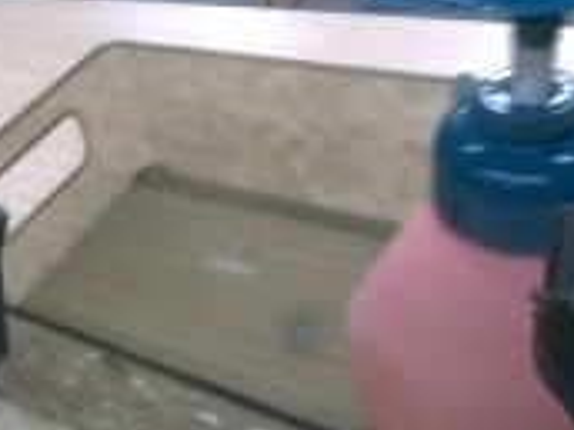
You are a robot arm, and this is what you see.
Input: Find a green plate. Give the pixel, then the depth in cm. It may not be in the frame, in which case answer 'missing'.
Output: missing
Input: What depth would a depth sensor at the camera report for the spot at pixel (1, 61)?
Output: 51.6 centimetres
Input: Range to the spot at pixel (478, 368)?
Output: 16.0 centimetres
